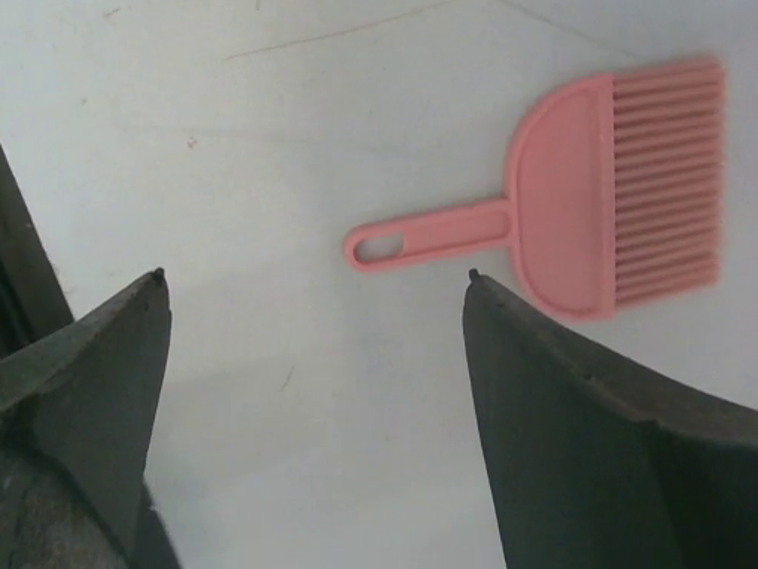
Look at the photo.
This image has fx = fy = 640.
Only counting the approach direction, the pink brush @ 597,189 is forward of the fingertip plane by 5 inches.
